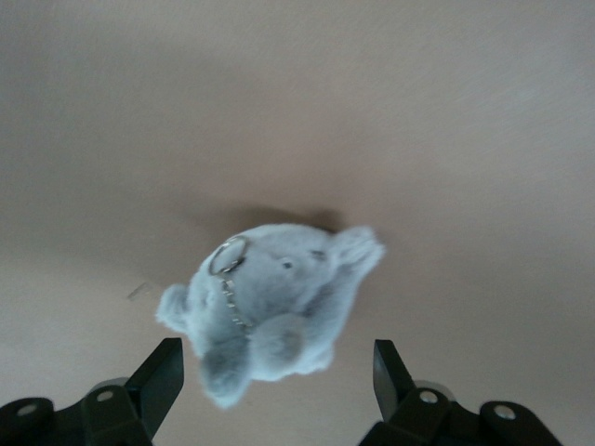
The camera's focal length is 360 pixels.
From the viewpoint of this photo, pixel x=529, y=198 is 199 mm away.
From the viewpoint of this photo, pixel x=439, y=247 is 213 mm away.
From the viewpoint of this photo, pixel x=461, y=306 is 228 mm away.
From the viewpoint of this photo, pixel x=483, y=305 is 227 mm away.
